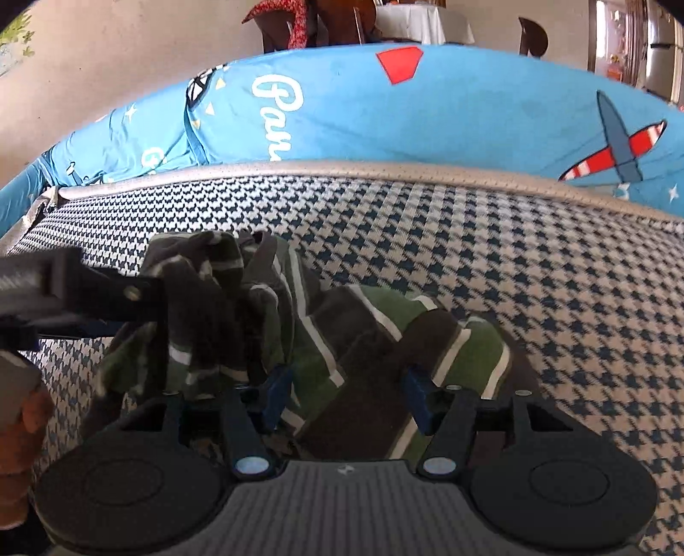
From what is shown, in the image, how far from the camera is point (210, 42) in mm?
1209

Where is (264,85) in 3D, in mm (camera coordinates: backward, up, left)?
(-381, 311, 117)

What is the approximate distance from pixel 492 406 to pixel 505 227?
0.256 meters

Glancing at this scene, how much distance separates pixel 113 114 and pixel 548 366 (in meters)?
0.864

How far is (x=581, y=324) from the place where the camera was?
199mm

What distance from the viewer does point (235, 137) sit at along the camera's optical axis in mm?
435

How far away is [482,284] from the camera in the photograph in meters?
0.244

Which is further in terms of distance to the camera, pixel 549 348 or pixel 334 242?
pixel 334 242

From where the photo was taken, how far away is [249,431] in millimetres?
71

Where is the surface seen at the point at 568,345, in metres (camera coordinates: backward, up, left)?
(-0.191, -0.035, -0.166)

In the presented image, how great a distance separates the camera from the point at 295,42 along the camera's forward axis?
3.797ft

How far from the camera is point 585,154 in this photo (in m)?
0.291

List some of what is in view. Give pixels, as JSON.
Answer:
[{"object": "striped shirt", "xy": [325, 326]}]

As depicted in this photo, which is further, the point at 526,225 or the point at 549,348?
the point at 526,225

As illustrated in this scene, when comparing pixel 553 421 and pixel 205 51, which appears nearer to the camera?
pixel 553 421

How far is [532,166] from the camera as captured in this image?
0.331 meters

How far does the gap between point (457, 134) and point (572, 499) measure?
404 millimetres

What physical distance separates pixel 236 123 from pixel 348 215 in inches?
10.61
